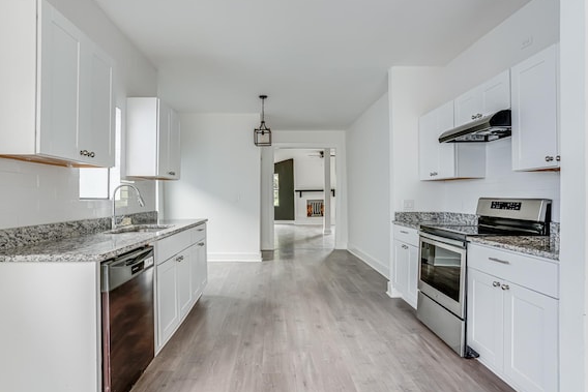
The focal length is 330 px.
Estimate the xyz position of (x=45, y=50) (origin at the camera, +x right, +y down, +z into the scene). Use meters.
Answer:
(-1.20, -0.70, 1.52)

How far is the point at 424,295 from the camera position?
115 inches

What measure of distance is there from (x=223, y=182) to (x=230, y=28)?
3.26 metres

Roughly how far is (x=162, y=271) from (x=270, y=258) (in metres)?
3.85

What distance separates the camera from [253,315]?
315 centimetres

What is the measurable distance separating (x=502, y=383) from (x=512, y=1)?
2729mm

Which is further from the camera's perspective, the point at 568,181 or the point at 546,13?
the point at 546,13

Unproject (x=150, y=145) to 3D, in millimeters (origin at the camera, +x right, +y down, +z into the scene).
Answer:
(-1372, -484, 3051)

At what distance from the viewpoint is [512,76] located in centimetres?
239

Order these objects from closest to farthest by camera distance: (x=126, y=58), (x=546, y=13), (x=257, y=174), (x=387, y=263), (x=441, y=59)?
1. (x=546, y=13)
2. (x=126, y=58)
3. (x=441, y=59)
4. (x=387, y=263)
5. (x=257, y=174)

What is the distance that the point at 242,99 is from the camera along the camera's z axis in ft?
16.2

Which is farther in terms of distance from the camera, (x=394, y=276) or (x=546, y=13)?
(x=394, y=276)

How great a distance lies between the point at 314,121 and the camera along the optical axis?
6.31 metres

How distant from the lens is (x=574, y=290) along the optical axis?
1.41 m

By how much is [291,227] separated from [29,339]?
10.5 metres

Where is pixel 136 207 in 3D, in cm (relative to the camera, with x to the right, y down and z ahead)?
(-159, 11, 320)

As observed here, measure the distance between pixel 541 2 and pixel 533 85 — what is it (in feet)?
2.61

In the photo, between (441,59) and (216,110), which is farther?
(216,110)

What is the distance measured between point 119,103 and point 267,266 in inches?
133

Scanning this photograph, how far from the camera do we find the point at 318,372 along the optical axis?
2.15m

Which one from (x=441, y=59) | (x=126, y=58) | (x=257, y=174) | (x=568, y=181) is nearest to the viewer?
(x=568, y=181)

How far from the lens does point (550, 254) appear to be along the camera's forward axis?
1.69 meters

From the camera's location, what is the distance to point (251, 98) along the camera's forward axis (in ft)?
16.0
